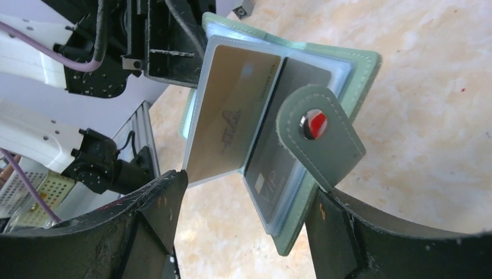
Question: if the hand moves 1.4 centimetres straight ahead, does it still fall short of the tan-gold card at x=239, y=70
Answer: yes

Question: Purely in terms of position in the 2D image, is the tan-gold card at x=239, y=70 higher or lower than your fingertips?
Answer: higher

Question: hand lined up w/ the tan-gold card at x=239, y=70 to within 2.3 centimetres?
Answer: no

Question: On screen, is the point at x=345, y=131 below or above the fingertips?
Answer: above

